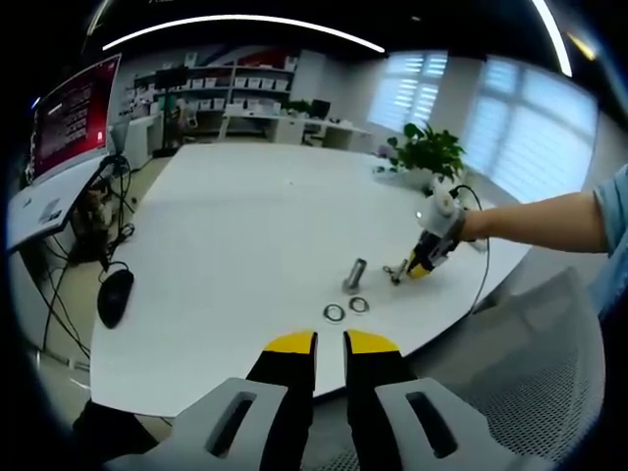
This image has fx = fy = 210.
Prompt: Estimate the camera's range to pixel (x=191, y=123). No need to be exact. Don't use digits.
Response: Eleven feet

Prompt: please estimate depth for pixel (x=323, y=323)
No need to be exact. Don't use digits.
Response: One foot

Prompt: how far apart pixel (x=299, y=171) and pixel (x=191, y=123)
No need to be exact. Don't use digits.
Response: Fifteen feet

